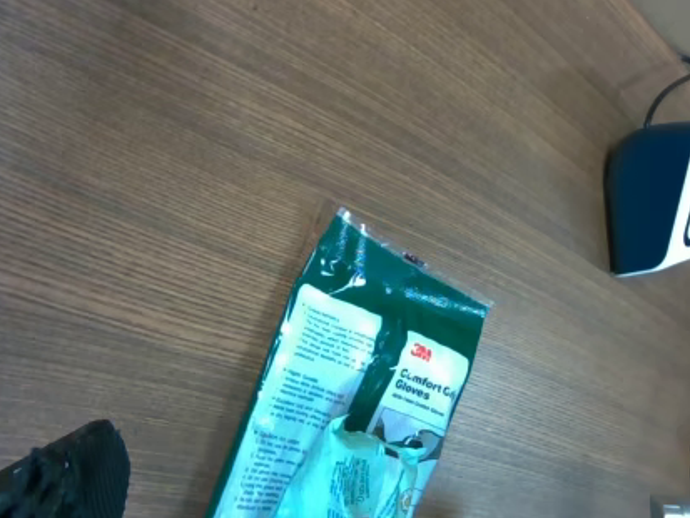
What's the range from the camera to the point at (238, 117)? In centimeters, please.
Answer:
about 28.5 centimeters
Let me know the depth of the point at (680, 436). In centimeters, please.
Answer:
about 48.7 centimeters
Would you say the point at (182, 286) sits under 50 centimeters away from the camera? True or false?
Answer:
true
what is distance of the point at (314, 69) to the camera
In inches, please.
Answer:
about 12.0 inches
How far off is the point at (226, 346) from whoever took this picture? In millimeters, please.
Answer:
about 283 millimeters
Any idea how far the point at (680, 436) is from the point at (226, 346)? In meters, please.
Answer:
about 0.453 meters
